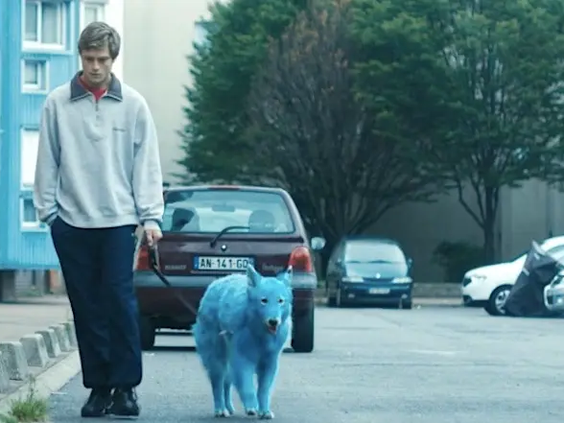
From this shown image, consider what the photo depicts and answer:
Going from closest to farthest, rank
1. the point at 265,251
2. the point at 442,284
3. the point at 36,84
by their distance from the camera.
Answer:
the point at 265,251
the point at 36,84
the point at 442,284

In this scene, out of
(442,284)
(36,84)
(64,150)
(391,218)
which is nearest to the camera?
(64,150)

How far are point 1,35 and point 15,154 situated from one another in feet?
8.02

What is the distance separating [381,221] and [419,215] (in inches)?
52.3

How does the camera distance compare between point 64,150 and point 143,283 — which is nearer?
point 64,150

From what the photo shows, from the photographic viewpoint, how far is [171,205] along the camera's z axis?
56.4ft

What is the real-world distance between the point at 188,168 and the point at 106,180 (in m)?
47.3

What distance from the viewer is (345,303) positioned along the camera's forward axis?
41318mm

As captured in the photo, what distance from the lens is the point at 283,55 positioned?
5022 cm

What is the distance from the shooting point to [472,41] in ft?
163

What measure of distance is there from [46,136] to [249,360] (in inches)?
63.2

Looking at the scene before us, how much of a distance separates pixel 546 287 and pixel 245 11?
24348mm

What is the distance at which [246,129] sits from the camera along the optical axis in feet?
170

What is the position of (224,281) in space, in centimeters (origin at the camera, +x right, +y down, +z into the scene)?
(-32, 39, 1028)

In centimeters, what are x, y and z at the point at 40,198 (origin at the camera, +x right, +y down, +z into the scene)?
(-123, -7, 928)

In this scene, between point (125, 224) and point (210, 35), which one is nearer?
point (125, 224)

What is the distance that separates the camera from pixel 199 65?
5643 cm

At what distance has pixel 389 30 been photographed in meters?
50.3

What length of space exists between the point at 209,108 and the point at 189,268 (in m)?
39.0

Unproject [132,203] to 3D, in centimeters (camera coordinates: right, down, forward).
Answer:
(-76, -4, 934)

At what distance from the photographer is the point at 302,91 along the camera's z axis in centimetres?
5031

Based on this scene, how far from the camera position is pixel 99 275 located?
942 centimetres

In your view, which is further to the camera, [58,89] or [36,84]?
[36,84]
